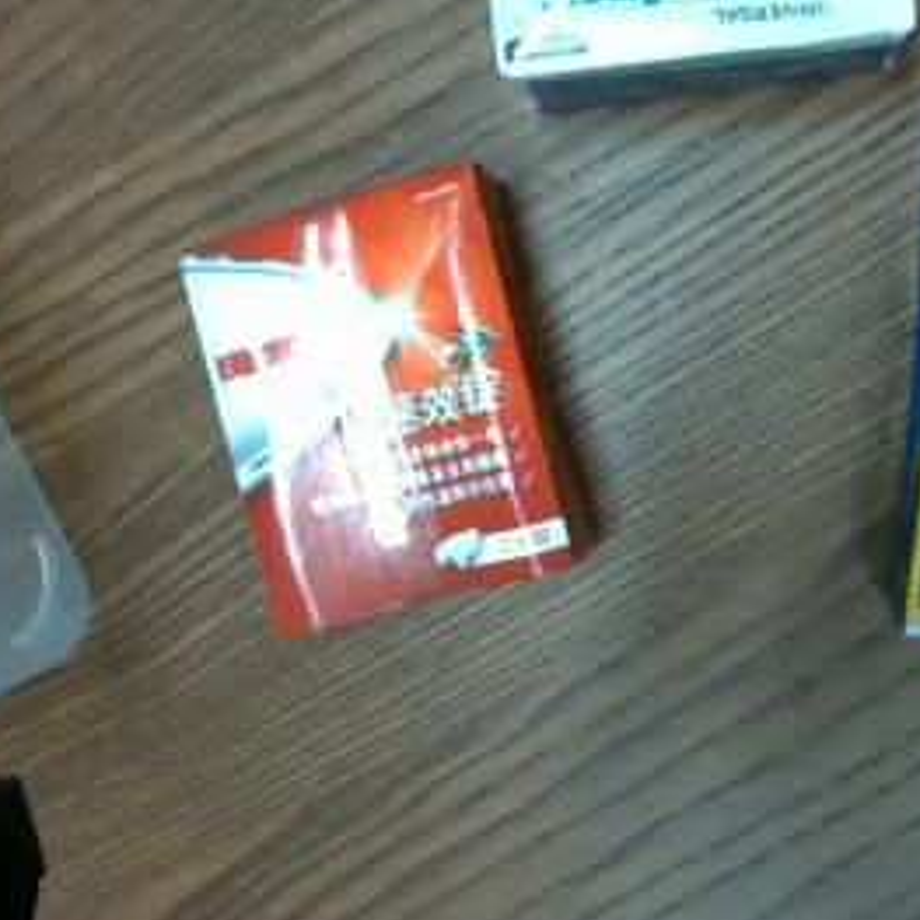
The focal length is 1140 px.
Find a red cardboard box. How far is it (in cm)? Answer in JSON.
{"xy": [365, 330], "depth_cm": 23.7}
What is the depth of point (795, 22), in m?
0.214
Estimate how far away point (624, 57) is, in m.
0.218
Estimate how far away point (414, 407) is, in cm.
23.7
